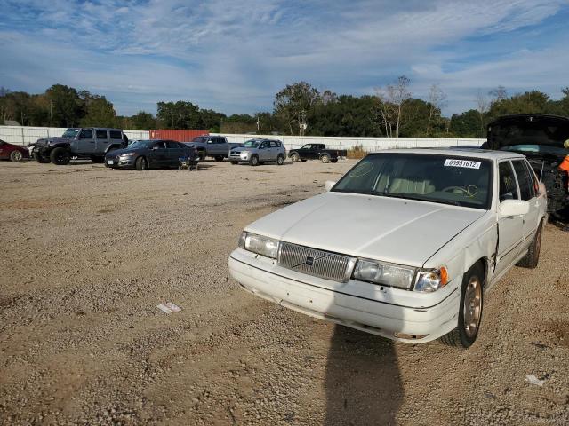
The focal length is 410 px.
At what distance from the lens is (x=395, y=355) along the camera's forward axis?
3.29 meters

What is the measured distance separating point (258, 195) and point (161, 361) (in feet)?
30.0

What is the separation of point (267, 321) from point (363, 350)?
927 millimetres

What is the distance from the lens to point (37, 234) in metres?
6.74

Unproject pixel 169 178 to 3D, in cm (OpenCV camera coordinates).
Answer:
(-444, -132, 1591)

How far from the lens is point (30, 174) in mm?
15914

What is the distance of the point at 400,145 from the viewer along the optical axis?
4553cm

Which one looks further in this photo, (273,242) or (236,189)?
(236,189)

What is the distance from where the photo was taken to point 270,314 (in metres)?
3.95

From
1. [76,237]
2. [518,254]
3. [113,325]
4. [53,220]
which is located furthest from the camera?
[53,220]

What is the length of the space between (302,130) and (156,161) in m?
45.7

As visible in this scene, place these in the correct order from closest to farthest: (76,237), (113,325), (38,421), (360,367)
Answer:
1. (38,421)
2. (360,367)
3. (113,325)
4. (76,237)

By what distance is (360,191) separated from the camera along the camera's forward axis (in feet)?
14.7

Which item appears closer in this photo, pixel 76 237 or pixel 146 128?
pixel 76 237

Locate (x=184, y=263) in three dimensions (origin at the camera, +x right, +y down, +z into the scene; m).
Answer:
(-1.32, 0.66, 5.45)

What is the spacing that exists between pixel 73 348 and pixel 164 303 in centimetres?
102

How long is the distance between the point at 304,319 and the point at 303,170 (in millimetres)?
19180

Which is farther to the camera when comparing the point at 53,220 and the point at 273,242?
the point at 53,220

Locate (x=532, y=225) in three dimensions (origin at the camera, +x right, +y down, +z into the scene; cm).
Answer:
(298, 15, 495)

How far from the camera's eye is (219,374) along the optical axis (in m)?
2.95

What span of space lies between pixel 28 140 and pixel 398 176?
40619 mm

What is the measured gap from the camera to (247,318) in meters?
3.87

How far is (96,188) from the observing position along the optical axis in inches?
491
